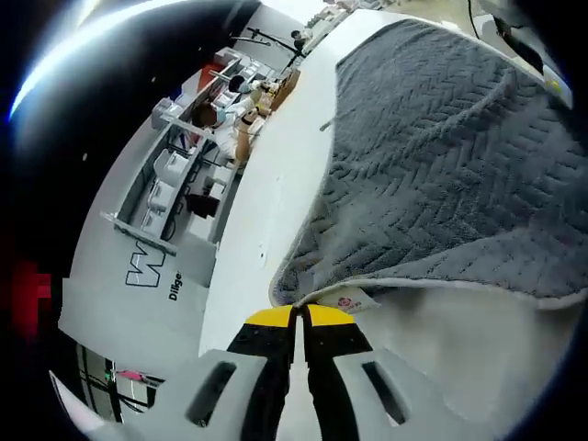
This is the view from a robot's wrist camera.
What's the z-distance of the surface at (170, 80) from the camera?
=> 95.8 inches
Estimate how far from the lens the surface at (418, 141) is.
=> 7.0 inches
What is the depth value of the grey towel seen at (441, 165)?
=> 5.7 inches
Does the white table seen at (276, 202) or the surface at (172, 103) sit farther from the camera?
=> The surface at (172, 103)
